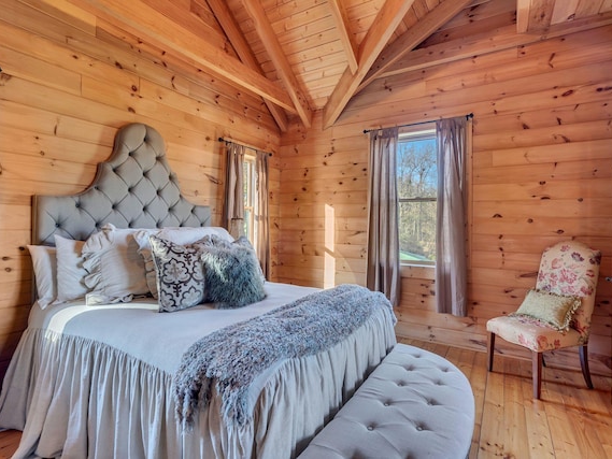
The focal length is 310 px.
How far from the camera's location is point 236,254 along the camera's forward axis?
6.65 ft

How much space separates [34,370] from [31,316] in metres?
0.32

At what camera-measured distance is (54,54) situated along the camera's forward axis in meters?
2.19

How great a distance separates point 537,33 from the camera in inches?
107

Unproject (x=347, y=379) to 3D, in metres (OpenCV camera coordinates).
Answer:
(0.21, 0.75, 1.54)

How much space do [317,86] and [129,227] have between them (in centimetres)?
260

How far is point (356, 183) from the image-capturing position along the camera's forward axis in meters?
3.73

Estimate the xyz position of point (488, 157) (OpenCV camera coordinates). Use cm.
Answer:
(177, -70, 295)

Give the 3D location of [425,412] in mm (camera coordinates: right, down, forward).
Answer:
(498, 760, 1282)

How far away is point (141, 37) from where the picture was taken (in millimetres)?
2648

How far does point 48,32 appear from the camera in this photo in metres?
2.16

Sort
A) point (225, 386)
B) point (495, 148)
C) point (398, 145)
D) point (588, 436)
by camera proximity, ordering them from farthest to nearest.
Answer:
1. point (398, 145)
2. point (495, 148)
3. point (588, 436)
4. point (225, 386)

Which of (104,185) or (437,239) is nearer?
(104,185)

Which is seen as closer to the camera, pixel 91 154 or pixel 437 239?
pixel 91 154

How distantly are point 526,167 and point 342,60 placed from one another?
2.13 meters

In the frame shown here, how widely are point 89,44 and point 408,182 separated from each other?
3.06 metres

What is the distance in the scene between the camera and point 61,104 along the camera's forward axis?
2.24m

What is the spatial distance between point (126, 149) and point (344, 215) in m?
2.35

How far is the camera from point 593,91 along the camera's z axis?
256 centimetres

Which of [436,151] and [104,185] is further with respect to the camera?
[436,151]

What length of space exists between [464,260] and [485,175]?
850 mm

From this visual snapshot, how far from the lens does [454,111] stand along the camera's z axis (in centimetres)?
311

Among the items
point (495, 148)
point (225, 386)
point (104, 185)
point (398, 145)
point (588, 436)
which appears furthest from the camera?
point (398, 145)
